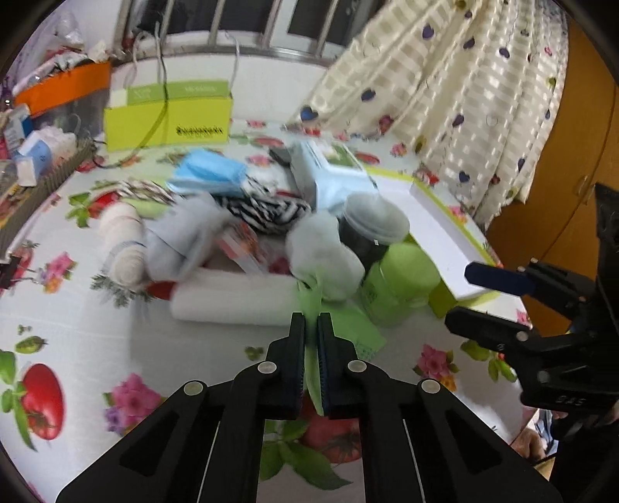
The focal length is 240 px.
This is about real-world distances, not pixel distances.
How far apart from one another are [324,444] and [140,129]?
53.7 cm

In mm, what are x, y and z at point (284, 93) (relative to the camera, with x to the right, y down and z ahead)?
(-61, -438, 515)

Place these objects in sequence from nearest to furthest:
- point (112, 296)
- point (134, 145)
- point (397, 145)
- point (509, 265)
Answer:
1. point (112, 296)
2. point (134, 145)
3. point (397, 145)
4. point (509, 265)

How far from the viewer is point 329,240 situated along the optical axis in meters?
0.193

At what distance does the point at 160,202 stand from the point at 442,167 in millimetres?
918

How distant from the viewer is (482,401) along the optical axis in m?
0.158

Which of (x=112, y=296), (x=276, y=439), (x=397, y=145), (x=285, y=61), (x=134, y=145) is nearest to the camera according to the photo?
(x=276, y=439)

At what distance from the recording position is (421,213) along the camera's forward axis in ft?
1.282

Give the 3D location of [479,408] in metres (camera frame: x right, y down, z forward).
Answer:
(0.169, 0.145, 0.153)

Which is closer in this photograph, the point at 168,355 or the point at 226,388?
the point at 226,388

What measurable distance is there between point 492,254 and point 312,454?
42.9 cm

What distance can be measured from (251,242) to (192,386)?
140mm

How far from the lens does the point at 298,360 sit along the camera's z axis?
85 mm

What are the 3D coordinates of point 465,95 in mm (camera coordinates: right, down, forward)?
(469, -488, 462)

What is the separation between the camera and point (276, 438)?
0.394 ft

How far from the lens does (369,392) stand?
64mm

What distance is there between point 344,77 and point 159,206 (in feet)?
1.841

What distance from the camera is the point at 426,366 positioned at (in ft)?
0.591

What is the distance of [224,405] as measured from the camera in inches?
2.49

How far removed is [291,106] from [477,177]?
726 mm

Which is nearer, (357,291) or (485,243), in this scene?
(357,291)

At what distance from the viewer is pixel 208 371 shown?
0.141 metres

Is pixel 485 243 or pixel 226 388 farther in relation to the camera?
pixel 485 243
